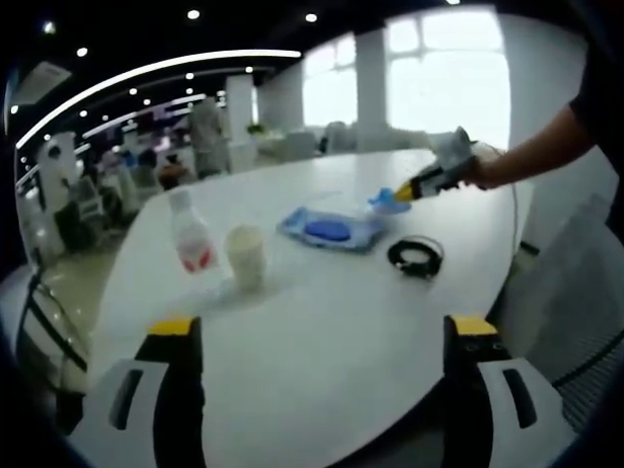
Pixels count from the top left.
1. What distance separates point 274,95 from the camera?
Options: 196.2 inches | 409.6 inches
196.2 inches
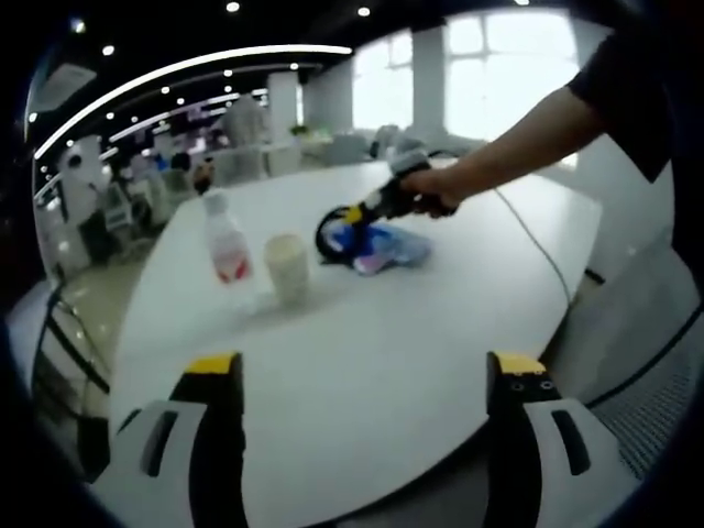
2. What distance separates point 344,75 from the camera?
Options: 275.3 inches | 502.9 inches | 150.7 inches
150.7 inches
